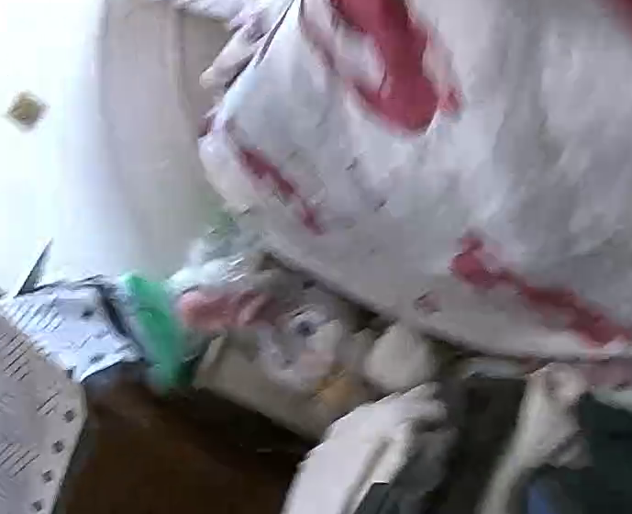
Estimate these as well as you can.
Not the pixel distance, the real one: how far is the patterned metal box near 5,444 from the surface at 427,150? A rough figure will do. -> 78 cm
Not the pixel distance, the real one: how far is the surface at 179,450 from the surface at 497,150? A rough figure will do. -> 80 cm
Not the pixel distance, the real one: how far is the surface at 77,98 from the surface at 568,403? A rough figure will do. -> 134 cm
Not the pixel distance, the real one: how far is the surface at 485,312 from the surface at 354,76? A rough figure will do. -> 45 cm
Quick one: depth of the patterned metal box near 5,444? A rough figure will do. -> 94 cm
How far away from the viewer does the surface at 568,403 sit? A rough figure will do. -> 80 cm
